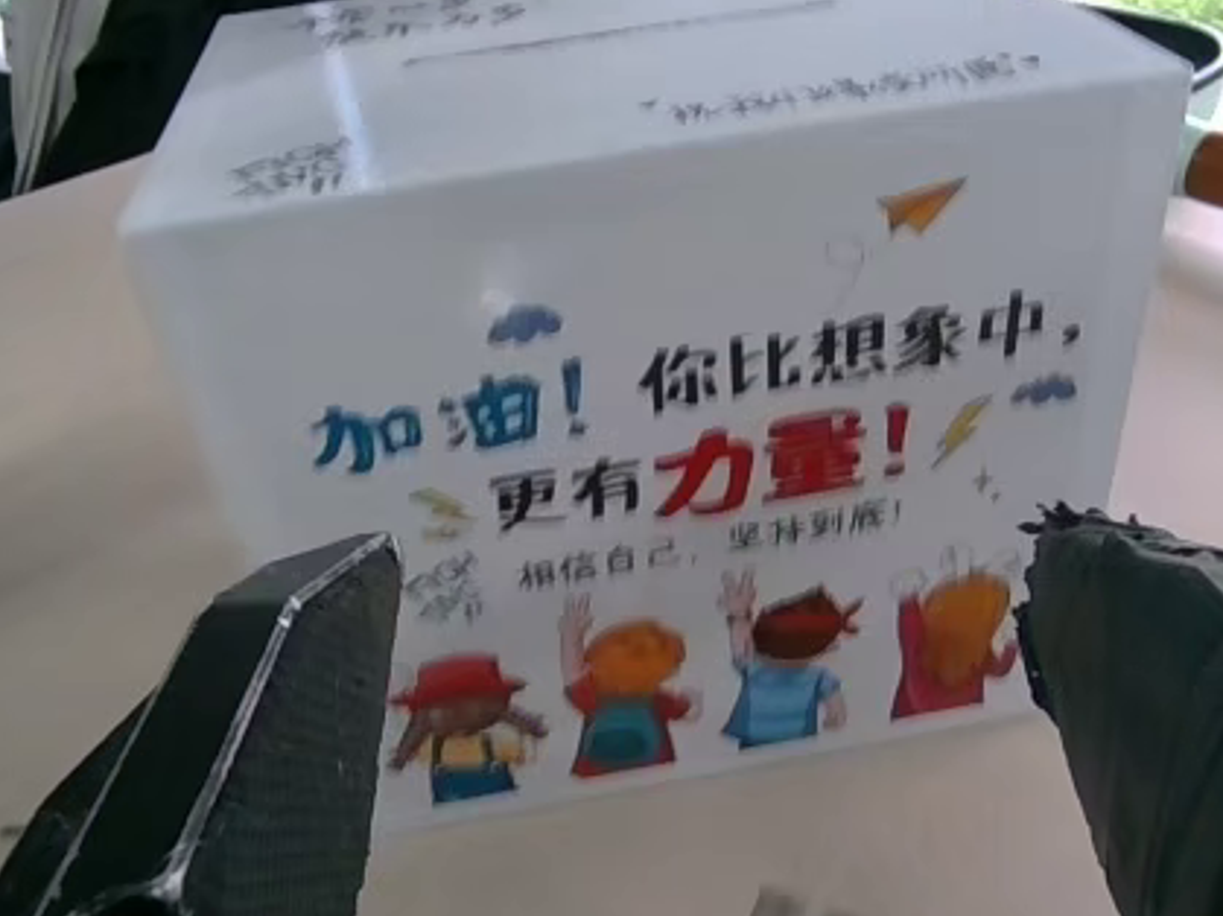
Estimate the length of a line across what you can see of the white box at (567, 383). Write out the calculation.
Actual size ~ 15.9 cm
Opposite edges: (205, 438), (1146, 296)
Size in the image = sqrt((1146 - 205)**2 + (438 - 296)**2) = 952 px
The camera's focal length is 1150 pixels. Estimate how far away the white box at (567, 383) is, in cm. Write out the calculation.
Depth = focal length * actual size / size in the image = 1150 * 15.9 / 952 = 19.2 cm
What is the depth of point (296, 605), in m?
0.081
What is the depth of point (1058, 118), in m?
0.172
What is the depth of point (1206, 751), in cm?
7.4
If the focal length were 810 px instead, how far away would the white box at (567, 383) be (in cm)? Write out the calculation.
Depth = focal length * actual size / size in the image = 810 * 15.9 / 952 = 13.5 cm
